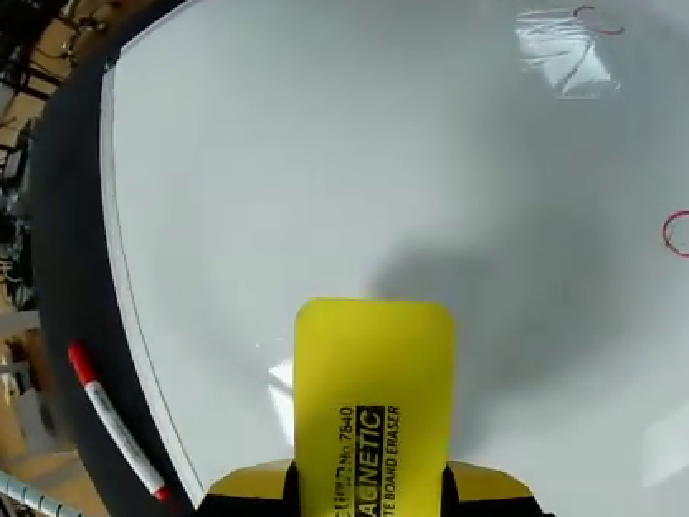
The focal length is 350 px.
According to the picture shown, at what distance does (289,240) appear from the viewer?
7.13 inches

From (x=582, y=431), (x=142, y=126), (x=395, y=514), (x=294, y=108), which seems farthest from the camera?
(x=142, y=126)

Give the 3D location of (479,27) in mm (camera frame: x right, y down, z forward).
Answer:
(78, -148, 169)

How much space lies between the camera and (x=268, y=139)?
0.624 feet

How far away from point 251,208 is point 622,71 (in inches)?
9.75

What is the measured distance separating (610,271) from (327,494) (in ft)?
0.549

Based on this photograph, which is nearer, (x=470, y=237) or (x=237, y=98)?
(x=470, y=237)

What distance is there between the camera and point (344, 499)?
0.079m

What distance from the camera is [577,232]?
5.84 inches

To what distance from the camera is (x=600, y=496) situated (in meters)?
0.126

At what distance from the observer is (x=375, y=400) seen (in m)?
0.087

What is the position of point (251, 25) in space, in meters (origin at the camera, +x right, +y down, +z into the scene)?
(-0.069, -0.171, 0.205)

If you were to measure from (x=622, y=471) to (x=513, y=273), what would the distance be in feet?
0.464

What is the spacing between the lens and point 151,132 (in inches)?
8.44

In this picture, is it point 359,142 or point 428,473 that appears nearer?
point 428,473

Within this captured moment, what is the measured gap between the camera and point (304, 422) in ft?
0.285

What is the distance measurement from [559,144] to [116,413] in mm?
347

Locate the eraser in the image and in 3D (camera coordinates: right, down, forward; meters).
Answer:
(375,392), at (0.008, 0.035, 0.088)
